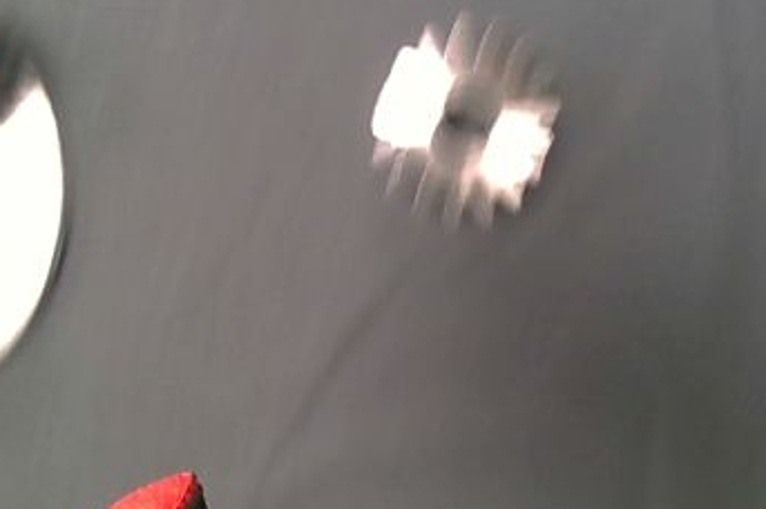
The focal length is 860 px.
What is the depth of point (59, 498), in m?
0.292
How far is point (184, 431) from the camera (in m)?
0.289
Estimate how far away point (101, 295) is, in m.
0.277
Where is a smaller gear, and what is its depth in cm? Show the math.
Pixel: (465, 110)
Edge pixels: (430, 203), (505, 31)
Span in pixels = sqrt((505 - 430)^2 + (203 - 31)^2) = 188 px
Real span: about 5.8 cm
Depth = focal length * real span / span in pixels = 860 * 5.8 / 188 = 26.5 cm
